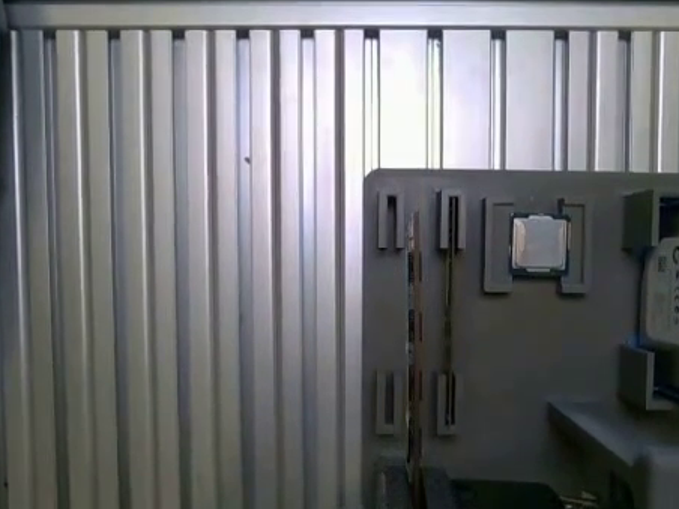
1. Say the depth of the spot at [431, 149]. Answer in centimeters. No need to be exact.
37 cm
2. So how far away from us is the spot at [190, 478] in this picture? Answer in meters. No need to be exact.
0.37 m
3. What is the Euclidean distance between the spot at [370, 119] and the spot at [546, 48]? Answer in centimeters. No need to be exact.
12 cm
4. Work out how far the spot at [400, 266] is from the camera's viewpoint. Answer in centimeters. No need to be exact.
36 cm
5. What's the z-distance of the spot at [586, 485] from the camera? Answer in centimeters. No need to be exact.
35 cm
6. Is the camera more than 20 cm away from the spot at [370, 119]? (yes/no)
yes
